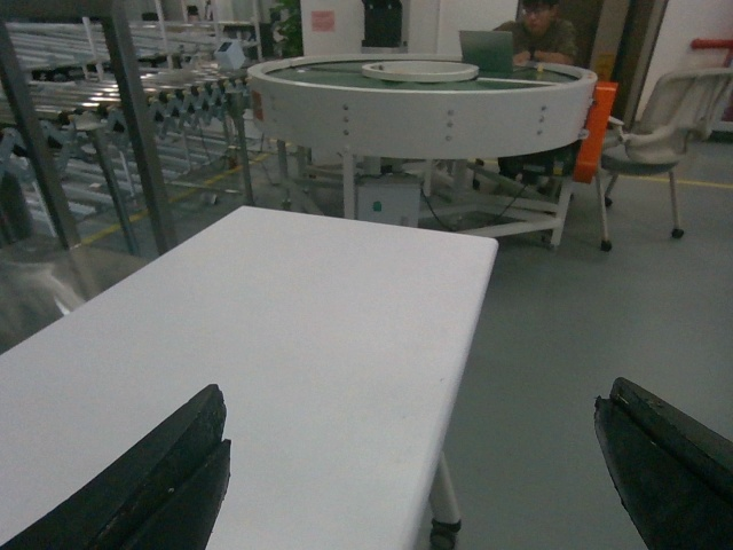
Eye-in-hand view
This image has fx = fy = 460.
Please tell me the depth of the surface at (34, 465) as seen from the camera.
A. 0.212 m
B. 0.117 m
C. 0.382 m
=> C
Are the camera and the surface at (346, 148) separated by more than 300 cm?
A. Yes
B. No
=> B
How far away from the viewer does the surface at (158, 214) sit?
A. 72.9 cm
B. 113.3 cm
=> B
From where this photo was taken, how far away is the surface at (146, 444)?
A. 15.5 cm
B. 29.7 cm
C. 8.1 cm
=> C
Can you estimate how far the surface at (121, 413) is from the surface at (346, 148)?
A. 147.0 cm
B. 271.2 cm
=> A
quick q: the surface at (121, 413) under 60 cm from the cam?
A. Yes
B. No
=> A
